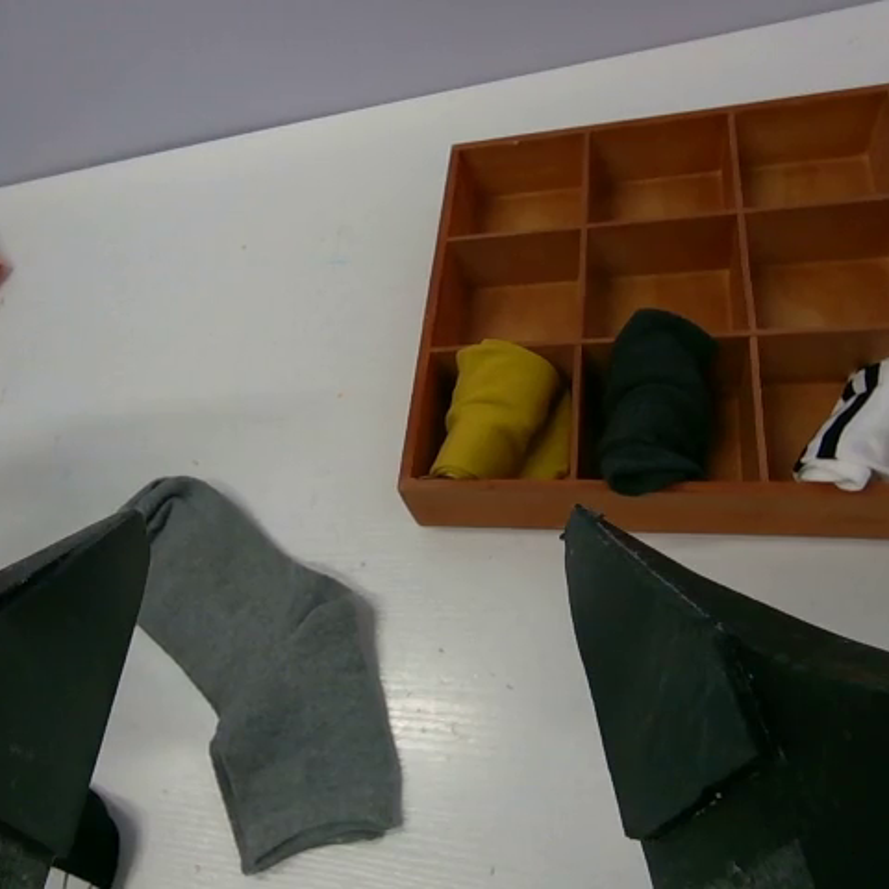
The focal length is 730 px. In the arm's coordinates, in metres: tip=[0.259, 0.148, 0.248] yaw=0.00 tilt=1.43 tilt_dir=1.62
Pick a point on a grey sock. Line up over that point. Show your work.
Grey sock: pixel (258, 628)
Where the gripper would land: (532, 729)
Gap right in the image ≈ -0.142 m
Gap up in the image ≈ 0.057 m
Image right, in the arm's axes = (cos(yaw), sin(yaw)) = (cos(0.00), sin(0.00)) = (1.000, 0.000)
Image up, in the arm's axes = (-sin(yaw), cos(yaw)) = (0.000, 1.000)
Move = gap right · image right + gap up · image up = -0.142 · (1.000, 0.000) + 0.057 · (0.000, 1.000) = (-0.142, 0.057) m
Target = tip + move = (0.259, 0.148) + (-0.142, 0.057) = (0.117, 0.205) m
Length of the move = √((-0.142)² + 0.057²) = 0.153 m
Lined up already (within 0.02 m)? 0.153 ≥ 0.02, so no
